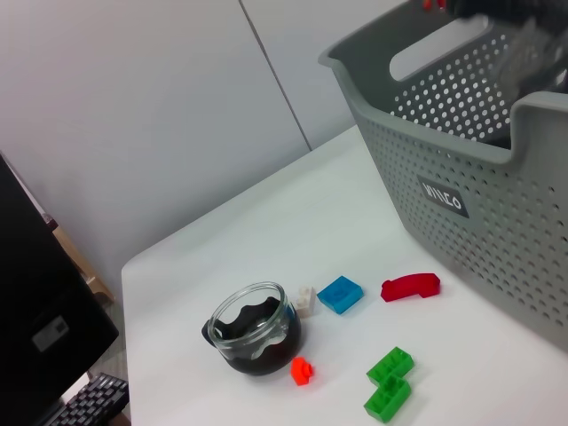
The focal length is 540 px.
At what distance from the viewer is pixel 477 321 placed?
411 millimetres

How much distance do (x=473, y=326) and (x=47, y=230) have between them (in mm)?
593

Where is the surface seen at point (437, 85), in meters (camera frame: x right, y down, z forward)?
(0.149, -0.131, 0.543)

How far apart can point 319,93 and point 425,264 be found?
455 mm

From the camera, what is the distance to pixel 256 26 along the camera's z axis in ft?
2.633

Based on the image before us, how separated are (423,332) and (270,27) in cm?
55.3

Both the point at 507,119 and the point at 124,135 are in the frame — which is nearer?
the point at 507,119

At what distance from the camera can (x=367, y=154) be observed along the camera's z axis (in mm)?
758

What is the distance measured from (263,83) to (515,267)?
584mm

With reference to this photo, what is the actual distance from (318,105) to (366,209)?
30.8 centimetres

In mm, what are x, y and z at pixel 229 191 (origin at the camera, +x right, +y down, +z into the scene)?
(-99, -40, 881)

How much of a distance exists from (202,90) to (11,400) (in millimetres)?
521

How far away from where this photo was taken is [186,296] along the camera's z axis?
64.9cm

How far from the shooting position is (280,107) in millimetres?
861

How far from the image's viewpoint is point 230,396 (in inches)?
18.36

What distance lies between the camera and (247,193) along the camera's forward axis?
0.841m

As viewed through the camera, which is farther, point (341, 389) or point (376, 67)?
point (376, 67)

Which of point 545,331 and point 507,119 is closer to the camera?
point 545,331

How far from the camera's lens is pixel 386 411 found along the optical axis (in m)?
0.369

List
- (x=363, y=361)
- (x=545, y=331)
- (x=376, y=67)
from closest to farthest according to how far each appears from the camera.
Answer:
(x=545, y=331)
(x=363, y=361)
(x=376, y=67)

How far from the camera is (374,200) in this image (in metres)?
0.640

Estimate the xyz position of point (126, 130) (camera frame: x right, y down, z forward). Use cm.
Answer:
(-24.0, -12.5, 79.6)

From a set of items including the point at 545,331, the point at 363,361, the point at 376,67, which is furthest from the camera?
the point at 376,67
